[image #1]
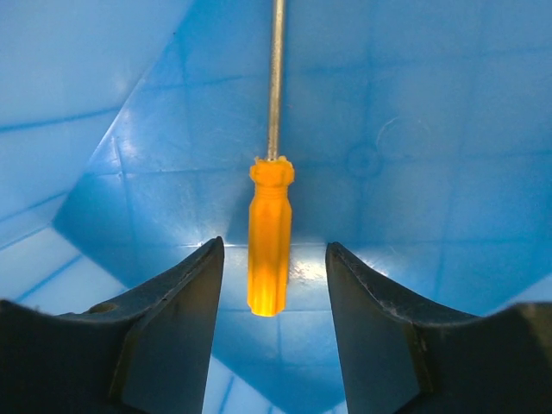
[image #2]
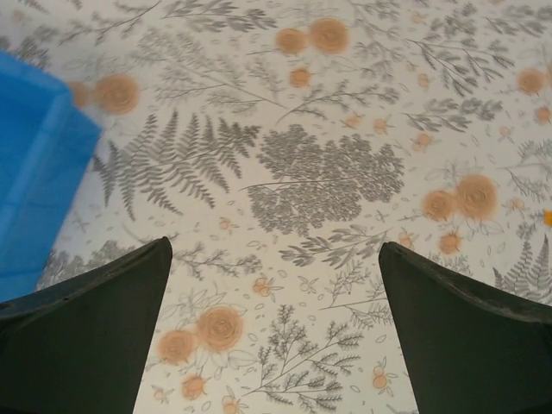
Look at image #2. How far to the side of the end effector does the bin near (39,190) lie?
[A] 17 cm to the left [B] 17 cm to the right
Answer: A
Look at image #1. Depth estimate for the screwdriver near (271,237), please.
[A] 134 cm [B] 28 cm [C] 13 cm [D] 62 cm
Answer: C
